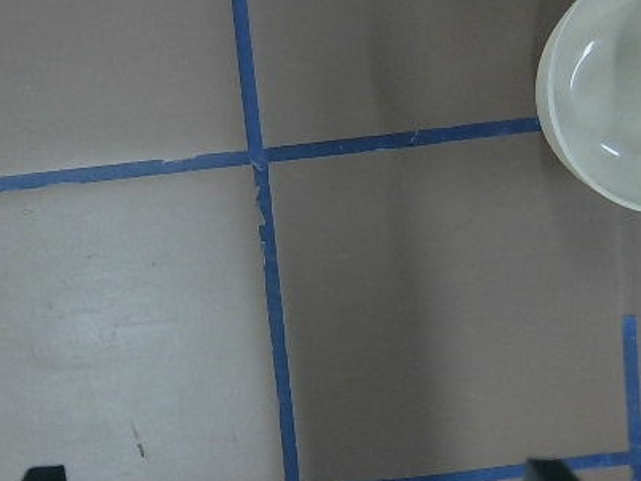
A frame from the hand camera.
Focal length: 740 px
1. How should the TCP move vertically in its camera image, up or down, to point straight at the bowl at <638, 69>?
up
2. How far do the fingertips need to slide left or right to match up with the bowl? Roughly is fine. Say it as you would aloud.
right twenty-five centimetres
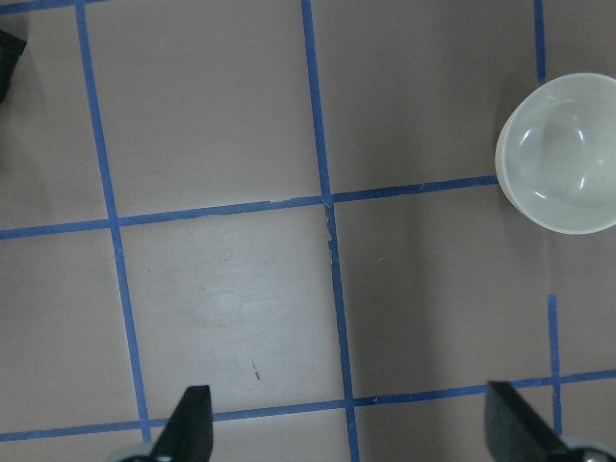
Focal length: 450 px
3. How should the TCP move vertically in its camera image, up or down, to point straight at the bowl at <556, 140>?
up
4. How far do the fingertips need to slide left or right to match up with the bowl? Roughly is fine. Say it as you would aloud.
right twenty-five centimetres
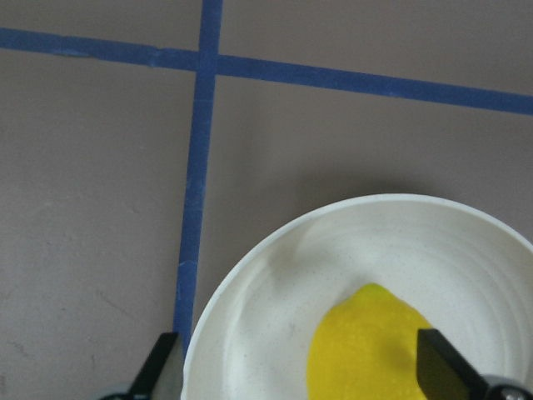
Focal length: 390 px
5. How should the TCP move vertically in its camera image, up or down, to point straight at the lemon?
down
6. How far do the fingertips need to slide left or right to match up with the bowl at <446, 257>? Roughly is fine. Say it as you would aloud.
right eight centimetres
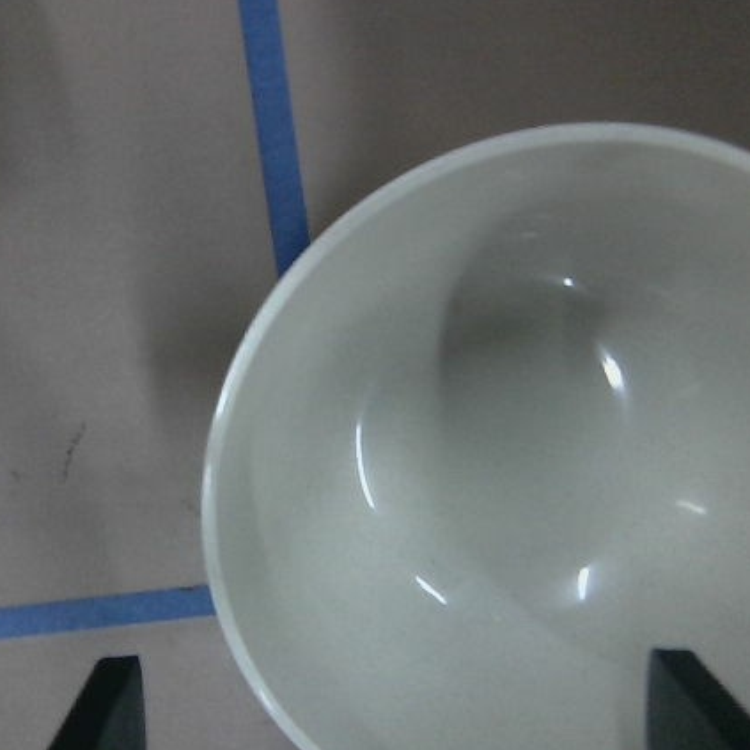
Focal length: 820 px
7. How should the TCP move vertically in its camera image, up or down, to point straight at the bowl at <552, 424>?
up
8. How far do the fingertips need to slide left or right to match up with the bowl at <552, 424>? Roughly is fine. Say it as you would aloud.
right five centimetres
